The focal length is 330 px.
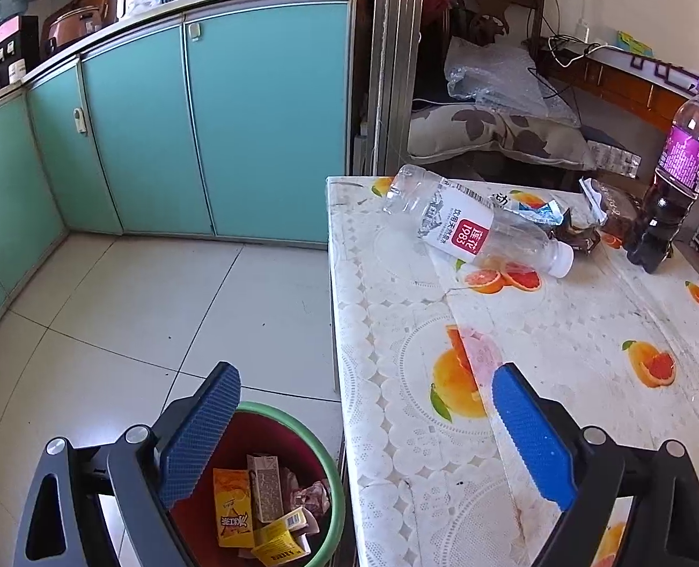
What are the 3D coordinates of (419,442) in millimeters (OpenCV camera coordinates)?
(37, 86, 161)

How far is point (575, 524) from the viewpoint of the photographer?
3.8cm

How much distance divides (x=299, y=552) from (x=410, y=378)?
33.4 cm

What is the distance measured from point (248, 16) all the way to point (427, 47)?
0.57 metres

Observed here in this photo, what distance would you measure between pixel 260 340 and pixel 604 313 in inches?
27.22

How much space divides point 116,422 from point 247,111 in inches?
31.29

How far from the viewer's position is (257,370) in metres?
0.69

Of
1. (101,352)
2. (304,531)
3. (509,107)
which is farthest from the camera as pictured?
(101,352)

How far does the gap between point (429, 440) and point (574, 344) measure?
0.14 metres

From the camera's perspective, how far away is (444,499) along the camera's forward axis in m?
0.14

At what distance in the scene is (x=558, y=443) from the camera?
6.3 centimetres

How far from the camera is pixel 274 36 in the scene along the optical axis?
0.57m

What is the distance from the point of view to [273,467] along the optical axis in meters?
0.43

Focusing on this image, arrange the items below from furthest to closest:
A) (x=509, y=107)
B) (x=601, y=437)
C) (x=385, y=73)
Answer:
(x=509, y=107) → (x=385, y=73) → (x=601, y=437)

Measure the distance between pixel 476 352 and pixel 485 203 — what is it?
123mm

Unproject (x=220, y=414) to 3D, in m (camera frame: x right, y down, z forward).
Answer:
(-0.041, 0.041, 0.093)

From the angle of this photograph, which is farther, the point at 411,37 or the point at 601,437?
the point at 411,37

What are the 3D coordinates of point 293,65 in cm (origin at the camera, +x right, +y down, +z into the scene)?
(-13.3, -48.6, 61.6)

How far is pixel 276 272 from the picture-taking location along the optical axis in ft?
3.02

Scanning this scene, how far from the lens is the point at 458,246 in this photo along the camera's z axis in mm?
248

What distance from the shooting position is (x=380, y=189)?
0.35 metres

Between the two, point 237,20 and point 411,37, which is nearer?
point 411,37

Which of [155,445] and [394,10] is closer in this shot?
[155,445]
